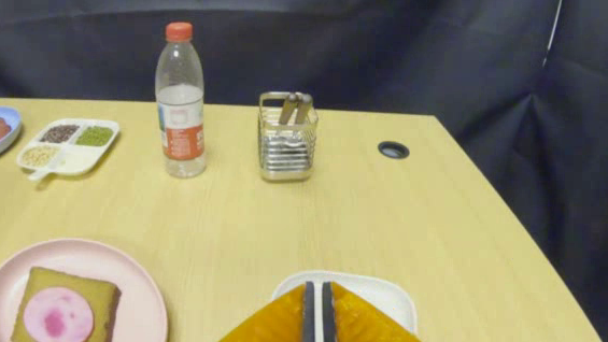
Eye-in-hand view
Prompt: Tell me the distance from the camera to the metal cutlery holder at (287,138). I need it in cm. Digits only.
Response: 47

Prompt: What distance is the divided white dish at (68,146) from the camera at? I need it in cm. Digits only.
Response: 47

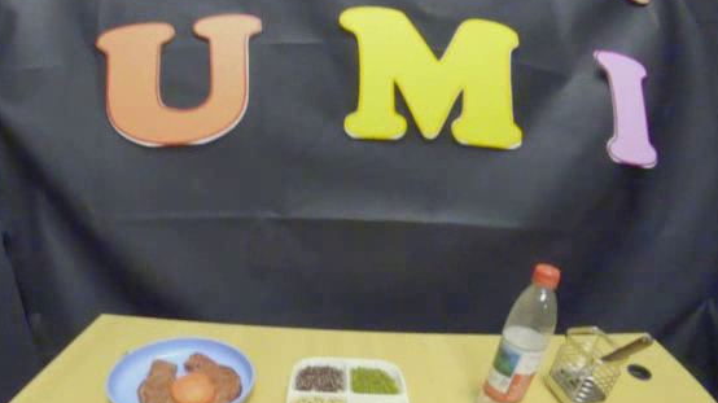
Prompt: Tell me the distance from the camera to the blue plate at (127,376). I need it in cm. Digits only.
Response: 45

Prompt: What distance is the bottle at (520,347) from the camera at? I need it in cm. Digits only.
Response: 46

